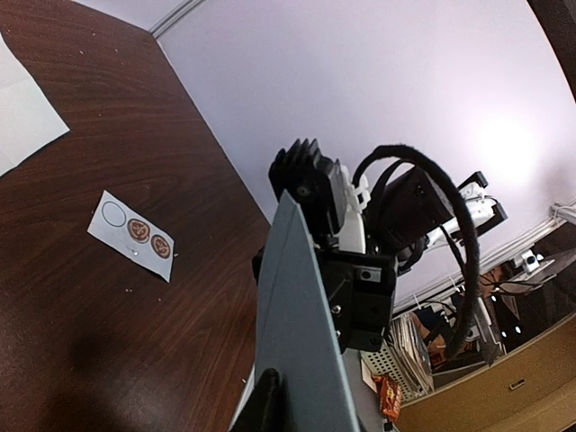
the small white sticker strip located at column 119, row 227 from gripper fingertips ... 28.6 cm.
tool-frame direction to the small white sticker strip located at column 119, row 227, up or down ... Down.
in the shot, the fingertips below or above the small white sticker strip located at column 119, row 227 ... Below.
